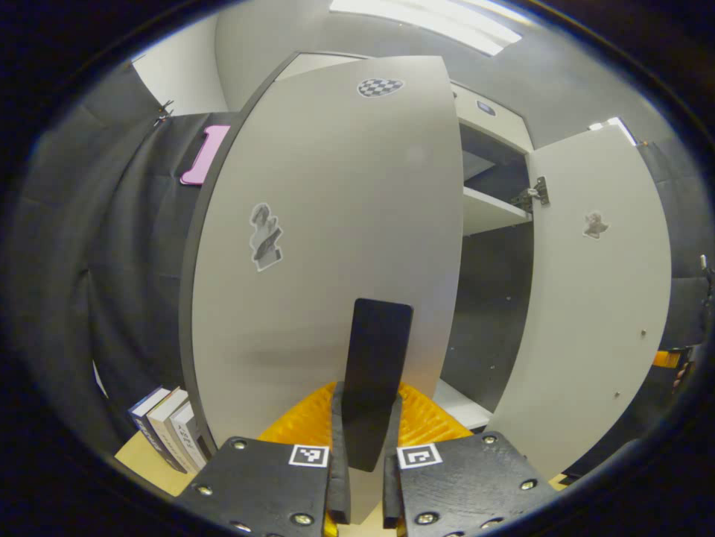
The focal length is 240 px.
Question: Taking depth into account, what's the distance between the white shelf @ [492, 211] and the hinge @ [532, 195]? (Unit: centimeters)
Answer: Estimated: 4.1 centimeters.

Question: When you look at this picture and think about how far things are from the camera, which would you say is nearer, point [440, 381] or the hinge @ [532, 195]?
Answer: It's the hinge @ [532, 195].

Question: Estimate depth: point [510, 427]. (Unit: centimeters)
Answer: Around 11.9 centimeters.

